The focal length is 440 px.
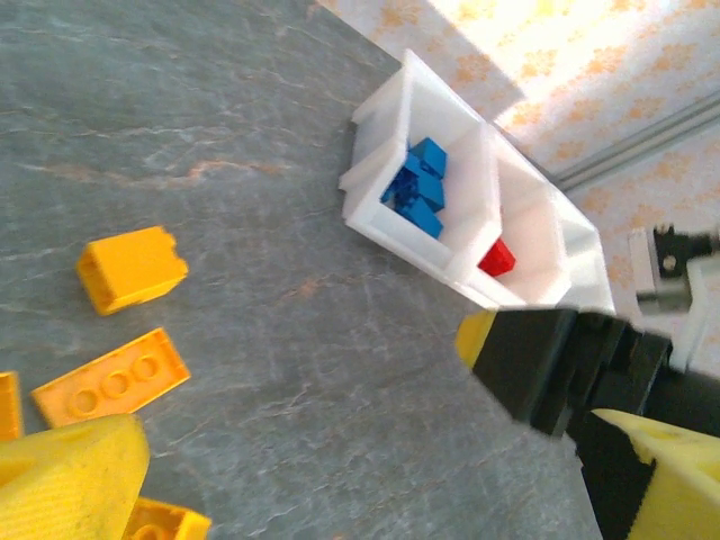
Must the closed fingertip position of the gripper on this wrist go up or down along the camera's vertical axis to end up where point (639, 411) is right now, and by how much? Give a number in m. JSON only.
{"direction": "down", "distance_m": 0.023}

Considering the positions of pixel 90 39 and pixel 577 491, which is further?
pixel 577 491

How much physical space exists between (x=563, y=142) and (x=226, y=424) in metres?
0.738

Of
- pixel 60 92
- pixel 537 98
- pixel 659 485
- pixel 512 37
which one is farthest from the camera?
pixel 537 98

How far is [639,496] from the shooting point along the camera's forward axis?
73mm

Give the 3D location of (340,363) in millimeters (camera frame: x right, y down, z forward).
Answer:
(-11, 69, 329)

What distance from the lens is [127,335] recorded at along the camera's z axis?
240 mm

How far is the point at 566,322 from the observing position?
0.202 metres

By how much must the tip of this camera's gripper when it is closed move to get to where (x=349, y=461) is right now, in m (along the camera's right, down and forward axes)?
(-0.005, 0.097, 0.211)

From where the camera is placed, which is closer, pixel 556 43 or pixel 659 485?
pixel 659 485

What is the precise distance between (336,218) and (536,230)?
0.821 ft

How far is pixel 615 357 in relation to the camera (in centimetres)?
19.7

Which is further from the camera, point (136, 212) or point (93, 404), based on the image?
point (136, 212)

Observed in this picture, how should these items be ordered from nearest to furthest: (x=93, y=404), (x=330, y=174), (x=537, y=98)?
(x=93, y=404) < (x=330, y=174) < (x=537, y=98)

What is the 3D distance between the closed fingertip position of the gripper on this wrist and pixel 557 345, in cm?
14.1

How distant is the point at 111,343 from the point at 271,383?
0.322ft

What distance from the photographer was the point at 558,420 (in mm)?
195

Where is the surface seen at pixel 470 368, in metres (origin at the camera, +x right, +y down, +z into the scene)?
(0.059, 0.049, 0.223)

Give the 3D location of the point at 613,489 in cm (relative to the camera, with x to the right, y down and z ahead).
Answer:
(4.8, 4.0, 8.0)

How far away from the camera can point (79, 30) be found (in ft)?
0.933

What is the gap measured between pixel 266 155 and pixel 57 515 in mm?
312

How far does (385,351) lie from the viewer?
1.191ft

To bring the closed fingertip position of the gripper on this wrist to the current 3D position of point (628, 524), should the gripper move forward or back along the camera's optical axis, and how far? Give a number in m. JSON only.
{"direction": "back", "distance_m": 0.017}

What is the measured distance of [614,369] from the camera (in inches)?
7.67

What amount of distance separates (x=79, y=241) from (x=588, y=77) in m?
0.689

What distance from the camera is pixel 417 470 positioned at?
0.341m

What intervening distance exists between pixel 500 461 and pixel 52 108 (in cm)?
44.3
